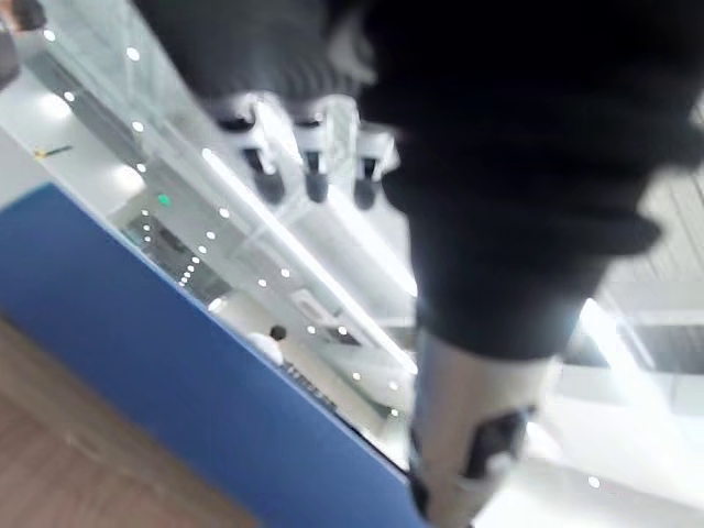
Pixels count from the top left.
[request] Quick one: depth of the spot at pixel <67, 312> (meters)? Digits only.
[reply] 0.076
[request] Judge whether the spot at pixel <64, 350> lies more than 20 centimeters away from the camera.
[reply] No
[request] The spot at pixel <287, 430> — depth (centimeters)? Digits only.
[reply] 12.1
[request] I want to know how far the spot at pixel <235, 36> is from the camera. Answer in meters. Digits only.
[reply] 0.069
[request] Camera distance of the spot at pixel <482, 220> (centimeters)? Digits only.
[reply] 5.0
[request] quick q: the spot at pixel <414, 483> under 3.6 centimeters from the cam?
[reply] No
